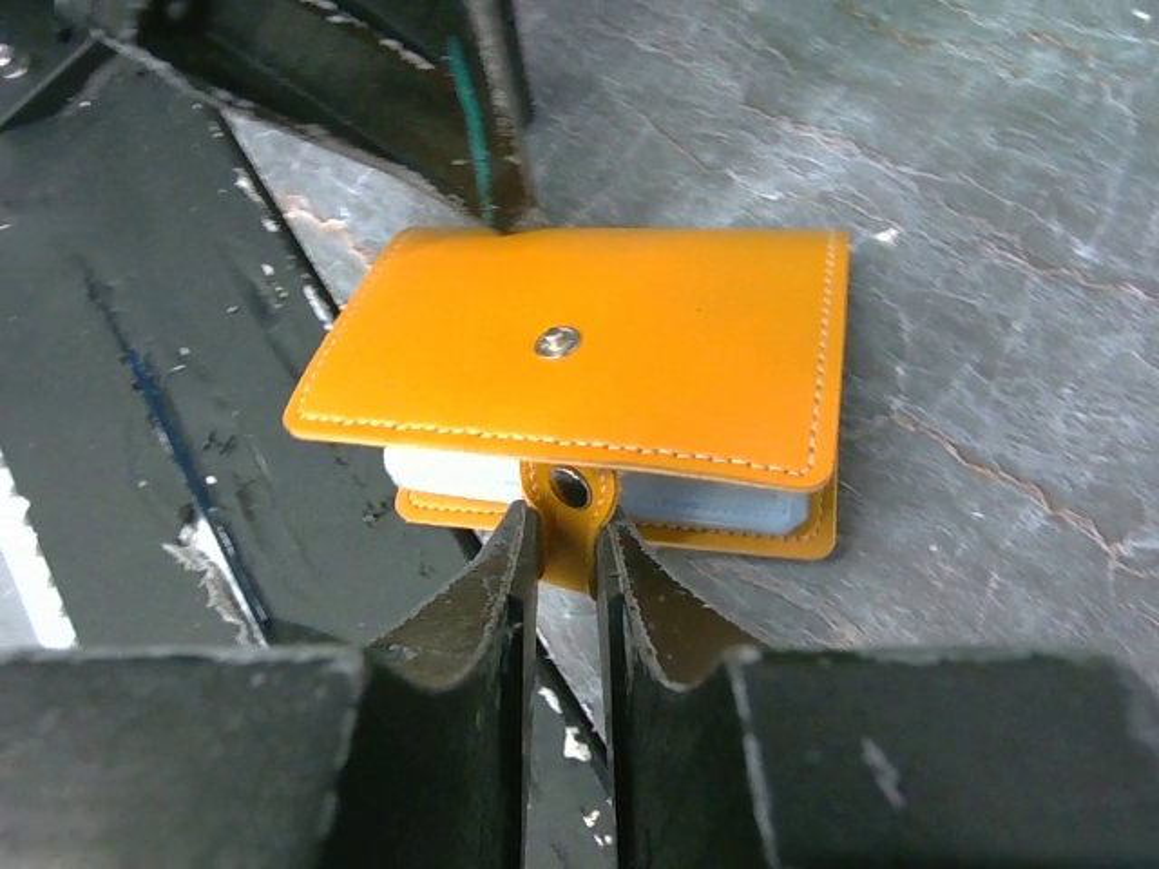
Q1. How much is the width of the card holder?
A: 10.3 centimetres
B: 16.0 centimetres
A1. A

Q2. How far off is the card holder from whoever took this picture?
A: 6.7 centimetres
B: 3.5 centimetres
C: 12.8 centimetres
A2. C

